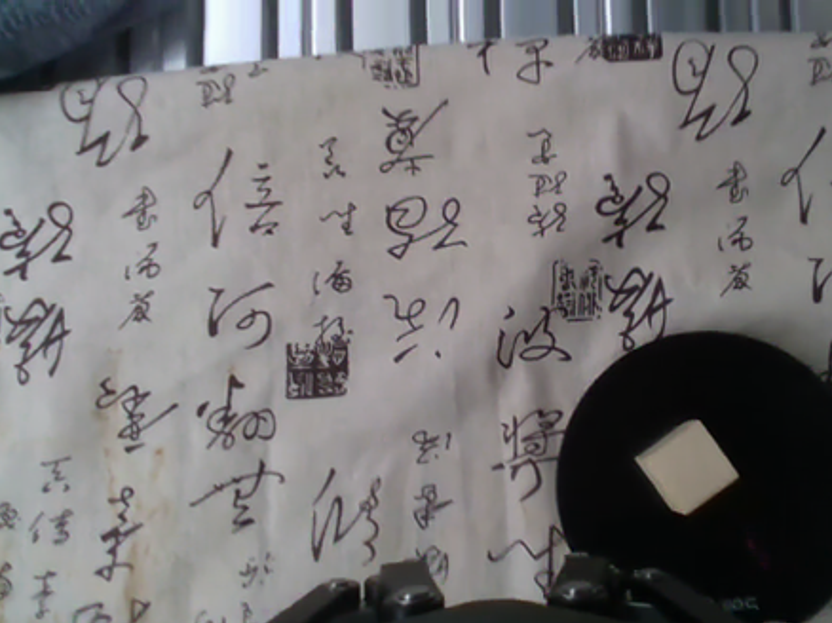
will need to grip the block located at <684, 466>, how wide is it
Reply in plain English. -> About 1.3in across.
Can you tell how far the scale located at <791, 532> is from the camera? Reply in plain English. -> Close to 16.1in.
